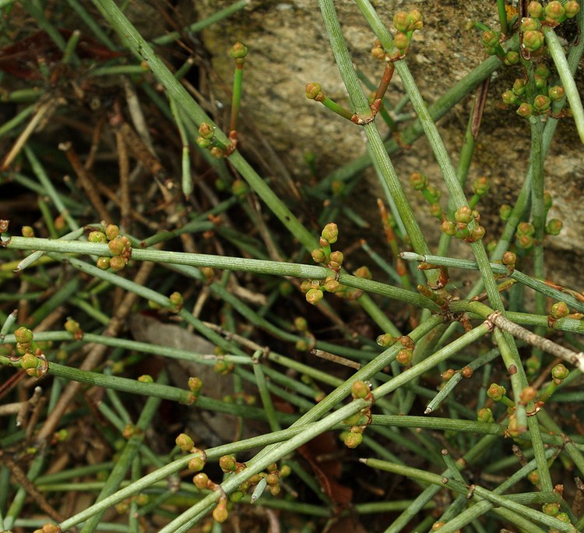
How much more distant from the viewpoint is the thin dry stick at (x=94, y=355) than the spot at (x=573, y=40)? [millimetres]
approximately 50 mm

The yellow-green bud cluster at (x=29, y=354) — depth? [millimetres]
approximately 174 mm

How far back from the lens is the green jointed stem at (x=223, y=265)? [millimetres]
approximately 169 mm

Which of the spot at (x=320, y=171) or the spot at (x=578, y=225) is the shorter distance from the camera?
the spot at (x=578, y=225)

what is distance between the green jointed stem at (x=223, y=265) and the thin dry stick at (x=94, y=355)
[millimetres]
approximately 70 mm

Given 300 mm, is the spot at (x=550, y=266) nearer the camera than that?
yes

